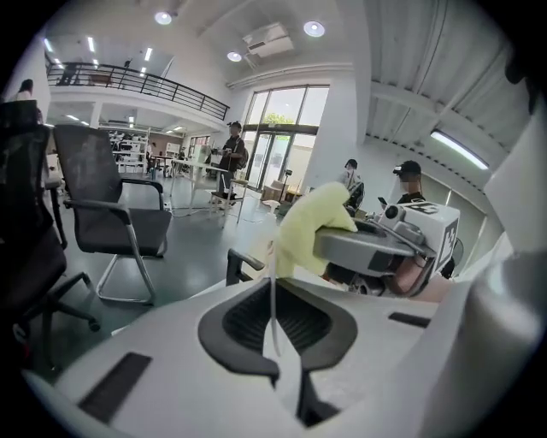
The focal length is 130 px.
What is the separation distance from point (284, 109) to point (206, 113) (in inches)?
124.73

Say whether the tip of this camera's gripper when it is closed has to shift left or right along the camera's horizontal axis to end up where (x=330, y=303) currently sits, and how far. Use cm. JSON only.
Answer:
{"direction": "right", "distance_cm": 2.5}

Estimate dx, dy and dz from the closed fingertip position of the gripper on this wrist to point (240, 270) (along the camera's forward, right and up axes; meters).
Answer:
(0.216, -0.088, -0.094)

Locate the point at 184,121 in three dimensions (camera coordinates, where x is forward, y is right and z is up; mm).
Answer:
(4090, -3611, 3946)

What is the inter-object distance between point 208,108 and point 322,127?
4.74 metres

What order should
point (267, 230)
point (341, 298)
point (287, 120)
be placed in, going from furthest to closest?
point (287, 120) → point (267, 230) → point (341, 298)

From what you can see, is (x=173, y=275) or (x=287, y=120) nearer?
(x=173, y=275)

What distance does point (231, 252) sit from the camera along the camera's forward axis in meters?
0.31

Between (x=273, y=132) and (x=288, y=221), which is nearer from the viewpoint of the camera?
(x=288, y=221)

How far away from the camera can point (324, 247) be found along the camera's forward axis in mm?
98

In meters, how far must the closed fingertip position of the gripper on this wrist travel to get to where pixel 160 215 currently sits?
0.99

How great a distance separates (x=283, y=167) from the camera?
424.1 cm

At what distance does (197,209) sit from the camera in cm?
203.7

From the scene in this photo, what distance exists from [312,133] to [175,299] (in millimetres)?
4687

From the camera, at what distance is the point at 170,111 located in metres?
3.11

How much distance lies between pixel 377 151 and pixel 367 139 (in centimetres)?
40.6

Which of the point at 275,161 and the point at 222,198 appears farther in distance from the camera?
the point at 275,161

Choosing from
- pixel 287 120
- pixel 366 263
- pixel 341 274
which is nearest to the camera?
pixel 366 263

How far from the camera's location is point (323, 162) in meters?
3.28

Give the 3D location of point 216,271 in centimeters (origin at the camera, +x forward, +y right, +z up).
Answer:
(103.2, -47.1, -48.8)

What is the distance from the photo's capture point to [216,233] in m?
1.58

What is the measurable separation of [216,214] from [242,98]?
5661 millimetres

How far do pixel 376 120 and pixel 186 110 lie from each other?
5.90 meters

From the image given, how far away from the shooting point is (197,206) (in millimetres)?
2135

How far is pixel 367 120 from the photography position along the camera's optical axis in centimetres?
165.1

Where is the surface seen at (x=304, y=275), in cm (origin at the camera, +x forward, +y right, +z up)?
(55.6, 15.8, -27.4)

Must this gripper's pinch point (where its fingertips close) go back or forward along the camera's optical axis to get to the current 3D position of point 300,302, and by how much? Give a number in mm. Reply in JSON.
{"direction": "back", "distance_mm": 39}
